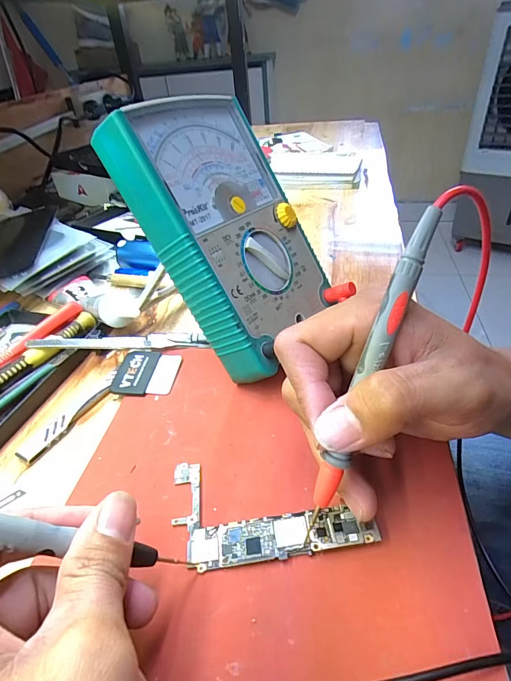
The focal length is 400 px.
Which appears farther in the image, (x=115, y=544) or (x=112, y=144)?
(x=112, y=144)

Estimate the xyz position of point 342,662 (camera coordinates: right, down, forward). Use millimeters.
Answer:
(32, 118, 145)

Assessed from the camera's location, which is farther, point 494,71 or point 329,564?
point 494,71

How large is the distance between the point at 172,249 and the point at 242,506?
5.51 inches

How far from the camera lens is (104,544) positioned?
5.32 inches

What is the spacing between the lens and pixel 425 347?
0.163 metres

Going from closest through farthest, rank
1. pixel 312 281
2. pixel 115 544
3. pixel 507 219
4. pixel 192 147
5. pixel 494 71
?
pixel 115 544, pixel 192 147, pixel 312 281, pixel 494 71, pixel 507 219

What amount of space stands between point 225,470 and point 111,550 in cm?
8.4

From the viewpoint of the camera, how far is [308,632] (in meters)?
0.153

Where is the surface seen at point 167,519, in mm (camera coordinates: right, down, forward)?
(-43, 87, 191)

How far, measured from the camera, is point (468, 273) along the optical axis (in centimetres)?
164.6

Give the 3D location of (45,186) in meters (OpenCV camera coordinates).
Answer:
(-0.349, -0.256, 0.656)

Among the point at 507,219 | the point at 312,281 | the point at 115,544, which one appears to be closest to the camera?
the point at 115,544

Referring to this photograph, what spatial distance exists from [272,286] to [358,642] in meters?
0.184

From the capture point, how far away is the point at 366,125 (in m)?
0.884

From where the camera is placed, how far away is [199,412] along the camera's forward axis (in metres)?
0.244

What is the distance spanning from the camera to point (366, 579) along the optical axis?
6.53 inches

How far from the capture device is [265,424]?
23.2 cm

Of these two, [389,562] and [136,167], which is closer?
[389,562]

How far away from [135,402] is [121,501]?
10.8 cm

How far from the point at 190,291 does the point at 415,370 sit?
13.2 cm

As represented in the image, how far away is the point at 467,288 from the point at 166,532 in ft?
5.693

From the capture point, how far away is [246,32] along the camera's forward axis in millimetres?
1746
